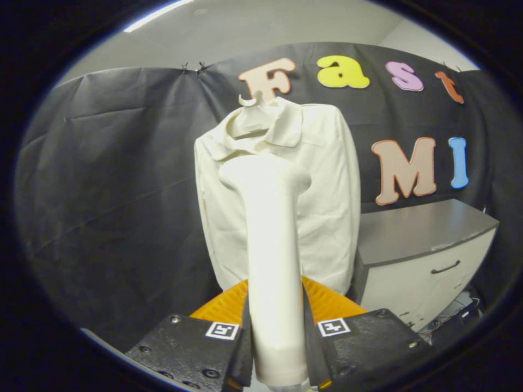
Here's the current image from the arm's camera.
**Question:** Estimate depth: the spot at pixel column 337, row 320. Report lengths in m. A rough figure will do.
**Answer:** 0.06m

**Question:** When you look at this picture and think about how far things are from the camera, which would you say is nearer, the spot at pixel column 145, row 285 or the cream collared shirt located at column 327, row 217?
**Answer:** the cream collared shirt located at column 327, row 217

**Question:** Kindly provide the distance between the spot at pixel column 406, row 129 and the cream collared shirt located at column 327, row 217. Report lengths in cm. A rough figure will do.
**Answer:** 64cm

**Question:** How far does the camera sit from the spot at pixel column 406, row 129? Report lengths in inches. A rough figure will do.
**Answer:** 21in

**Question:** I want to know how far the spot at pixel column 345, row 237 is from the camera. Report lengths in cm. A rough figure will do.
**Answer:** 35cm

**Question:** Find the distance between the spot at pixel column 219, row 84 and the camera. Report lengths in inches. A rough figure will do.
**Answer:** 28in

